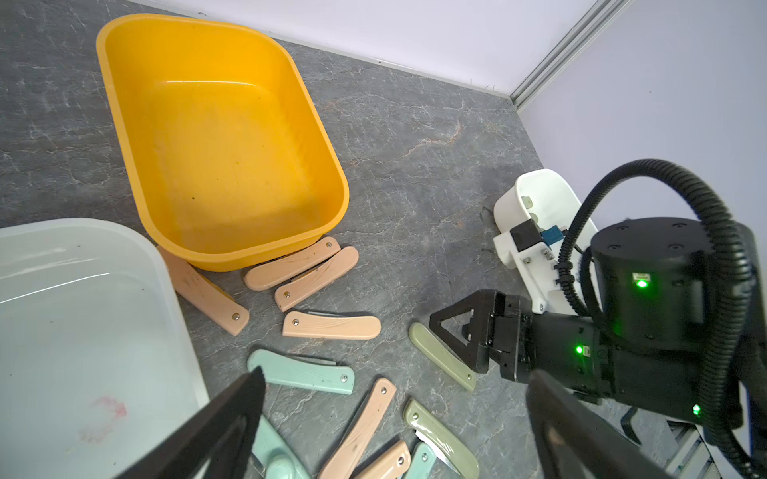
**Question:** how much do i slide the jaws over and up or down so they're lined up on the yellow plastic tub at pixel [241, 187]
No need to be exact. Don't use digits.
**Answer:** one hundred fifty-eight millimetres to the left, one millimetre up

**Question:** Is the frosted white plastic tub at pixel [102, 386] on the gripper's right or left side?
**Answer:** left

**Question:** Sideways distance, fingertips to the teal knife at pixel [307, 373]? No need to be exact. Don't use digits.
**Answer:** seventy-three millimetres to the left

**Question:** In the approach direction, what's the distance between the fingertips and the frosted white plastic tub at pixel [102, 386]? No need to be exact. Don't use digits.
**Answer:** sixty-six millimetres

